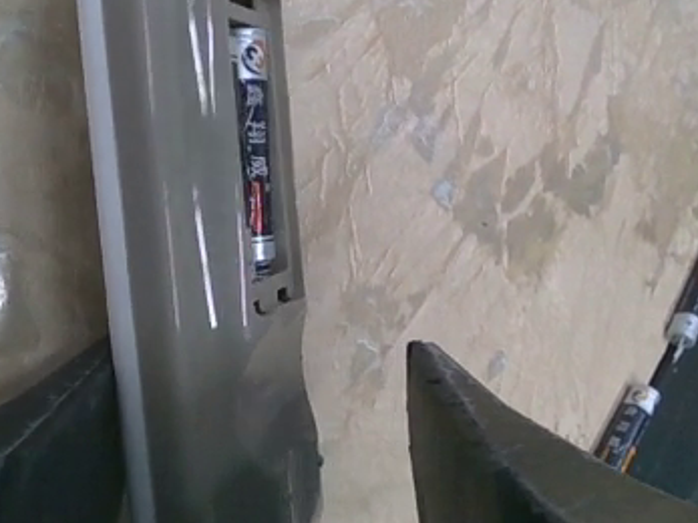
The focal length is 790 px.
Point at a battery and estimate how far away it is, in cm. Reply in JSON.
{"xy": [248, 43], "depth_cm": 13.3}
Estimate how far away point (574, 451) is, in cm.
9.5
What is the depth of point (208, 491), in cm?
12.3
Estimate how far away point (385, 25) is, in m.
0.195
